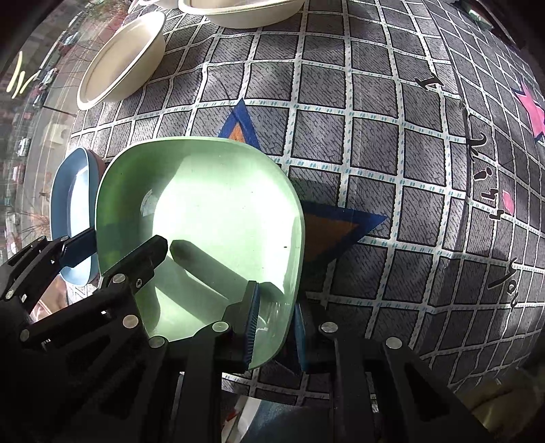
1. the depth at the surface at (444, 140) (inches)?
~5.1 in
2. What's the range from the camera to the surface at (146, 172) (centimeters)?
~12.3 cm
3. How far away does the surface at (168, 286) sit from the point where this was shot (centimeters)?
~13.7 cm
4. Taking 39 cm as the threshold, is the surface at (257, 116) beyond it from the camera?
no
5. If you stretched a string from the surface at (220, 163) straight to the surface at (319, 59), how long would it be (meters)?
~0.140 m
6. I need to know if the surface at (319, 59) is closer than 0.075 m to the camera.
no
